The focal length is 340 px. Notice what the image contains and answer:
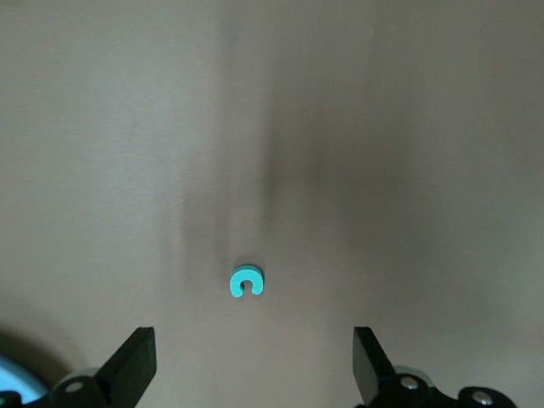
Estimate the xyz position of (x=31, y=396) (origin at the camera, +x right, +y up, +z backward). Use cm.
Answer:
(-16.0, -12.8, -22.2)

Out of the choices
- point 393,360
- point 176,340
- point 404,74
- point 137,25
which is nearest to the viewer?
point 137,25

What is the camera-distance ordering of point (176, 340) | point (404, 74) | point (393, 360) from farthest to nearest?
point (393, 360) > point (176, 340) > point (404, 74)

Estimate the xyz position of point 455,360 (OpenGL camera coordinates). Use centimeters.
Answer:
(15.6, -13.4, -28.0)

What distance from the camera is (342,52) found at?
0.724ft

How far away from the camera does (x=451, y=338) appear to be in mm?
275

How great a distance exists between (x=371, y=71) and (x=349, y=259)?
13.4 cm

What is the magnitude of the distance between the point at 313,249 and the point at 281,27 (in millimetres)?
152

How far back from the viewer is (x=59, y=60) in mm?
204

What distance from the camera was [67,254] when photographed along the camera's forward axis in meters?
0.23

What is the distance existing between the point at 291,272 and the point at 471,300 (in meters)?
0.15

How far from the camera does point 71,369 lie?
0.24 m

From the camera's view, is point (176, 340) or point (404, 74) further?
point (176, 340)

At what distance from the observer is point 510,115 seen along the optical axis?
24.1 cm

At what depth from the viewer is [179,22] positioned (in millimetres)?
207

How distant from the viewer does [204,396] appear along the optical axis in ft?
0.86

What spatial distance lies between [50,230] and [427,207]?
0.27 meters

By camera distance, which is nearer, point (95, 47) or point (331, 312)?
point (95, 47)

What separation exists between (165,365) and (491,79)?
317 millimetres

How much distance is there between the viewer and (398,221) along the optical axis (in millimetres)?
249

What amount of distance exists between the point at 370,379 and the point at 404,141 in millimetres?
170

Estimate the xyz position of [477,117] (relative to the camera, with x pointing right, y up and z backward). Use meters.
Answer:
(0.149, 0.063, -0.239)
